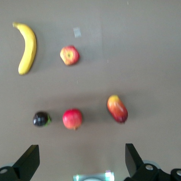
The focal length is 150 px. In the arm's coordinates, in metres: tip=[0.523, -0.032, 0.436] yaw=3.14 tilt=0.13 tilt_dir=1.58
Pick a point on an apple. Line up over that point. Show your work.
Apple: at (70, 55)
Going straight down, the gripper lands at: (89, 83)
Gap right in the picture ≈ -0.066 m
Gap up in the picture ≈ 0.111 m
Picture right, in the arm's axes = (cos(yaw), sin(yaw)) = (cos(3.14), sin(3.14)) = (-1.000, 0.002)
Picture up, in the arm's axes = (-sin(yaw), cos(yaw)) = (-0.002, -1.000)
Move = gap right × picture right + gap up × picture up = -0.066 × (-1.000, 0.002) + 0.111 × (-0.002, -1.000) = (0.066, -0.111) m
Goal = tip + move = (0.523, -0.032) + (0.066, -0.111) = (0.589, -0.143) m
Distance to move = √(0.066² + (-0.111)²) = 0.129 m
Lined up before the move (within 0.02 m)? 0.129 ≥ 0.02, so no
